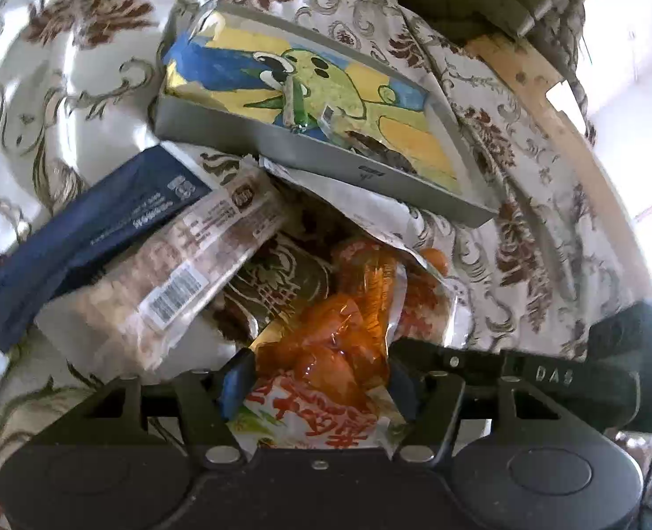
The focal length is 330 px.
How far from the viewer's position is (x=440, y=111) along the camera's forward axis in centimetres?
43.8

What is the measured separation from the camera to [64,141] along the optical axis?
0.123 m

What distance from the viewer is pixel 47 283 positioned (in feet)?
0.317

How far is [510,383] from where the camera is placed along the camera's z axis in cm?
8.5

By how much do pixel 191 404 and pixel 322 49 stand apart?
0.448 meters

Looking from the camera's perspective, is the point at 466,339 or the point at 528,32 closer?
the point at 466,339

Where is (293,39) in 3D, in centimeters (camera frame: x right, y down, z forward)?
(-4.1, -29.7, 35.9)

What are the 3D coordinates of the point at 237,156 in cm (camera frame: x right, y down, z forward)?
(-6.2, -7.6, 21.8)

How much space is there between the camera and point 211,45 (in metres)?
0.283

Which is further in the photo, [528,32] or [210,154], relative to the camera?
[528,32]

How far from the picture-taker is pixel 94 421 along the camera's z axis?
0.191 feet

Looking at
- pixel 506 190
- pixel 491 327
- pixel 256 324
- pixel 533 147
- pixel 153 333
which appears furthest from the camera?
pixel 533 147

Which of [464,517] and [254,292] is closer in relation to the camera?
[464,517]

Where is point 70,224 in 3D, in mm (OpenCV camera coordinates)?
(-111, -19, 112)

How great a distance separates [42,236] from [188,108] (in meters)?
0.122

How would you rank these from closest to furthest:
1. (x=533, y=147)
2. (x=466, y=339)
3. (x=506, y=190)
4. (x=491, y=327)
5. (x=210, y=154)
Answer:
(x=210, y=154) → (x=466, y=339) → (x=491, y=327) → (x=506, y=190) → (x=533, y=147)

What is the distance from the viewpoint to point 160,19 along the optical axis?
21.9cm

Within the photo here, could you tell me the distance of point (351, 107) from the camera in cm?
35.6

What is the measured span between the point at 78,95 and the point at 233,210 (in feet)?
0.466

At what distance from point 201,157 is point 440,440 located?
0.677 feet

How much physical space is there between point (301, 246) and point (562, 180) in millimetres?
536

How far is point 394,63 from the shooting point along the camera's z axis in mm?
521

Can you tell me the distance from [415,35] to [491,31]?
213 mm
